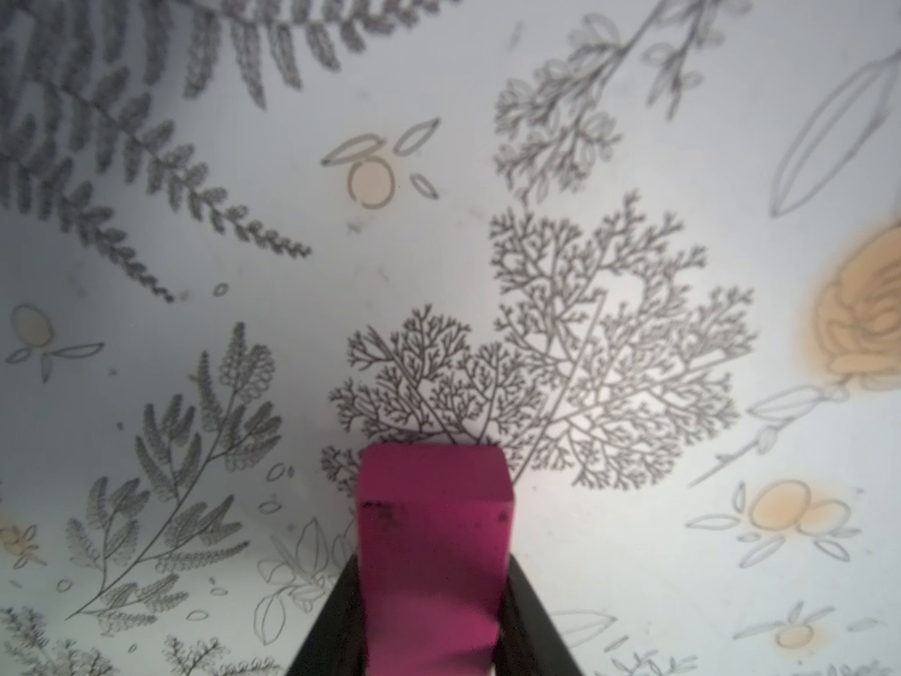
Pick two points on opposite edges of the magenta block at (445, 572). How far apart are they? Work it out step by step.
Actual span ~ 2.9 cm
Edges: (359, 572), (507, 572)
Span in pixels = 507 - 359 = 148 px
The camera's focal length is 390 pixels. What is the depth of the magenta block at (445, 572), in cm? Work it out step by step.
Distance from the camera = focal length * actual span / span in pixels = 390 * 2.9 / 148 = 7.6 cm
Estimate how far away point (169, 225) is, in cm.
6.8
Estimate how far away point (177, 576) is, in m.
0.103
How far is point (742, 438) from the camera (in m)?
0.077
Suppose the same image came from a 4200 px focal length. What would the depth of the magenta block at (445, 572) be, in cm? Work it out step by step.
Distance from the camera = focal length * actual span / span in pixels = 4200 * 2.9 / 148 = 82.3 cm
